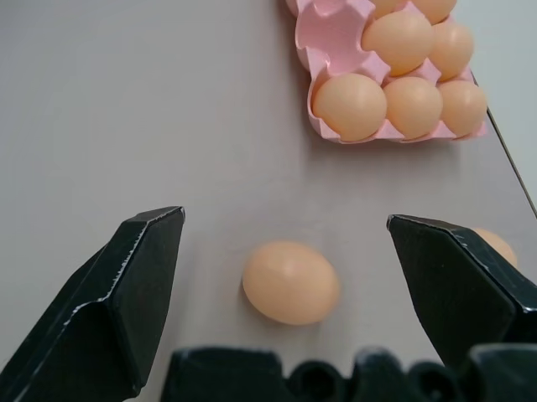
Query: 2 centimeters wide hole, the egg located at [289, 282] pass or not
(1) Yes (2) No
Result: 2
